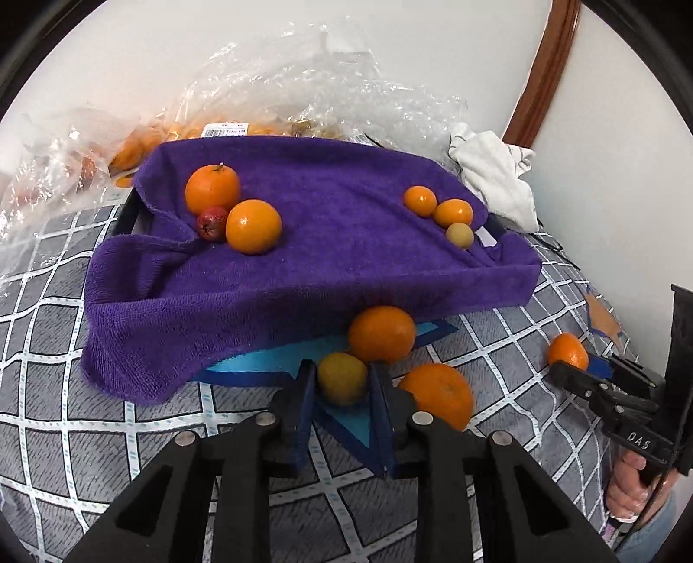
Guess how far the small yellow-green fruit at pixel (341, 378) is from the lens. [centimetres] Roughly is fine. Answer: 11 cm.
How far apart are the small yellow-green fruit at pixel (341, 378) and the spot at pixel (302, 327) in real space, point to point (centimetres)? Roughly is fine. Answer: 3 cm.
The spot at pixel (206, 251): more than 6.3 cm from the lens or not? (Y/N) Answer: Y.
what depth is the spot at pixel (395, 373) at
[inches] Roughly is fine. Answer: 5 in.
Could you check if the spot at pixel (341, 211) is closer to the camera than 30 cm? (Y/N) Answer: Y.
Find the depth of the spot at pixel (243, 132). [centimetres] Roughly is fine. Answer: 25 cm.
